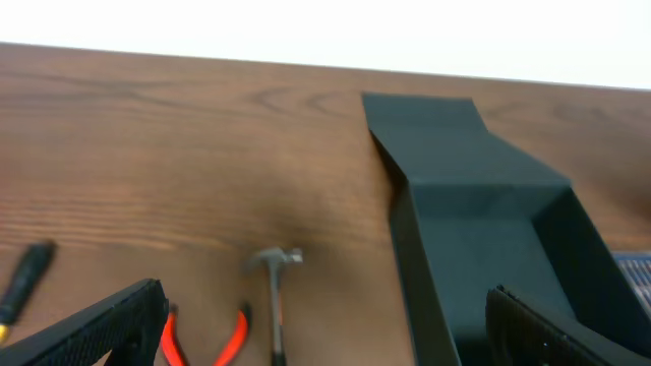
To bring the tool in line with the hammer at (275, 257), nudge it left.
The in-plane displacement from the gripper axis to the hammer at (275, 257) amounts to 56 millimeters to the left and 155 millimeters down.
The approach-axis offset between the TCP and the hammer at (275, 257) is 211 millimeters.
